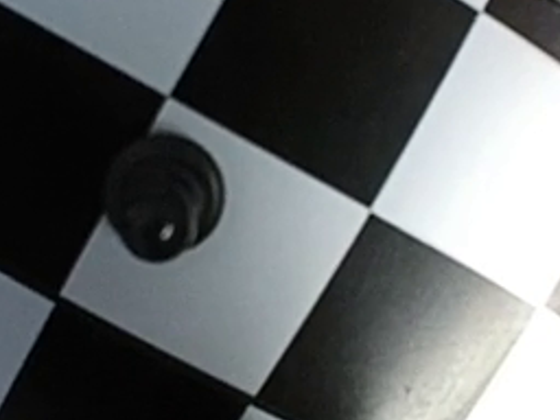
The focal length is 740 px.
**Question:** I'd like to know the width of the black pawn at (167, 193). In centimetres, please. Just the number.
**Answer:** 1.5

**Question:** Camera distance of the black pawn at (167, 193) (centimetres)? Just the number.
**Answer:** 9.3

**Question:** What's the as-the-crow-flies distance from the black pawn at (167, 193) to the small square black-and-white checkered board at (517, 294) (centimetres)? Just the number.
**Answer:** 5.4

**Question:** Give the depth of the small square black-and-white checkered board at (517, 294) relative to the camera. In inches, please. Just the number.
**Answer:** 4.0

